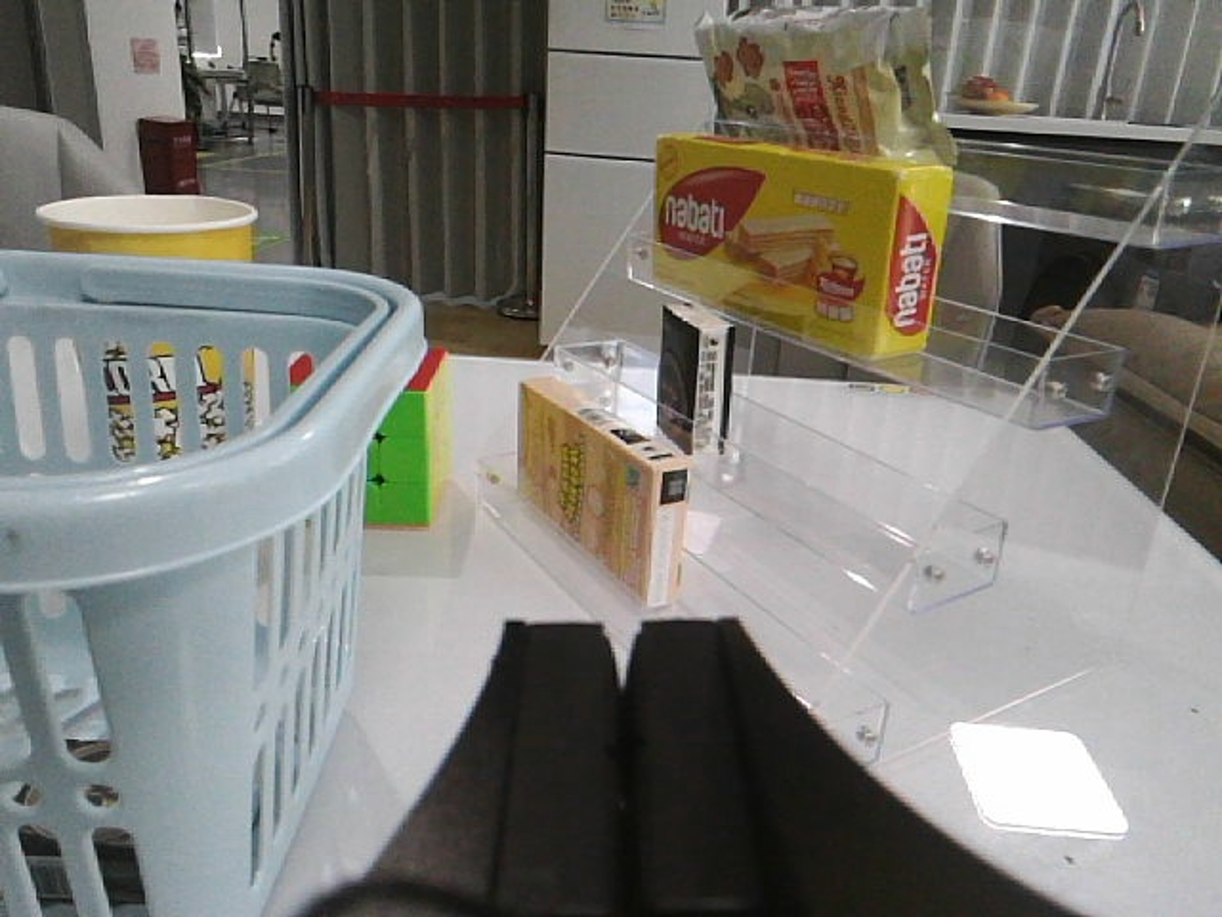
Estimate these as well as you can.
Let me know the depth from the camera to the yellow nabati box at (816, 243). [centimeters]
47.4
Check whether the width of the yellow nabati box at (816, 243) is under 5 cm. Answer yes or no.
no
